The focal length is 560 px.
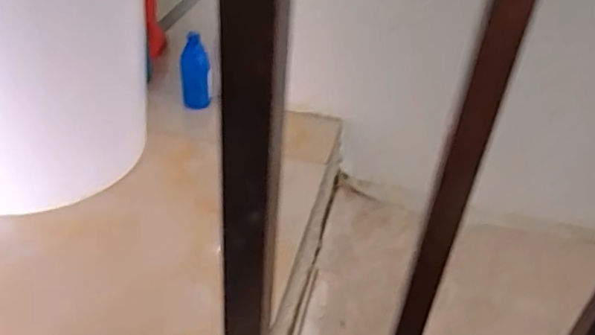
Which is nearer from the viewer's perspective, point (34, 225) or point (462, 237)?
point (34, 225)

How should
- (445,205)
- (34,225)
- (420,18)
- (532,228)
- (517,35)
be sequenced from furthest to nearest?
(532,228), (420,18), (34,225), (445,205), (517,35)

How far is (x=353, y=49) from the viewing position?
1177mm

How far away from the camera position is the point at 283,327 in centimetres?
103.6

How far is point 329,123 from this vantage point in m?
1.328

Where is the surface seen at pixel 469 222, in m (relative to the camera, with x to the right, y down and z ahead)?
(0.387, 0.123, 1.262)

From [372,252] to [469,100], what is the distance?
0.986 meters

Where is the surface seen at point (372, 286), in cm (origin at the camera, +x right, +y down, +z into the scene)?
(16.4, 25.7, 121.7)

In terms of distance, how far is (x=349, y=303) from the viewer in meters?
1.187

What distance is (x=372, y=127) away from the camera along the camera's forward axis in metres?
1.348

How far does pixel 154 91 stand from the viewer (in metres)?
1.394

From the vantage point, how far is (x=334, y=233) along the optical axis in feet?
4.437

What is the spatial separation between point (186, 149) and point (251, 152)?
0.812 m

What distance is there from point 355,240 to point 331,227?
6.8cm

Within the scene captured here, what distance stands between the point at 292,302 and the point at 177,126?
1.520 ft

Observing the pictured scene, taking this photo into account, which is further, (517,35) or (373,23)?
(373,23)

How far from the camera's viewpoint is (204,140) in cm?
121.3

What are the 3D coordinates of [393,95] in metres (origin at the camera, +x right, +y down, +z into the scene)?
(0.219, -0.165, 1.286)

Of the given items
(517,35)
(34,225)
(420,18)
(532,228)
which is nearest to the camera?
(517,35)

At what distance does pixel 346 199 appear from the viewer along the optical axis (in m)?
1.414

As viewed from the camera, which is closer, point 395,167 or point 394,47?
point 394,47

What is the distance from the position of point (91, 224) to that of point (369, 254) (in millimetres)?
618

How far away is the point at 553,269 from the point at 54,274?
3.266ft
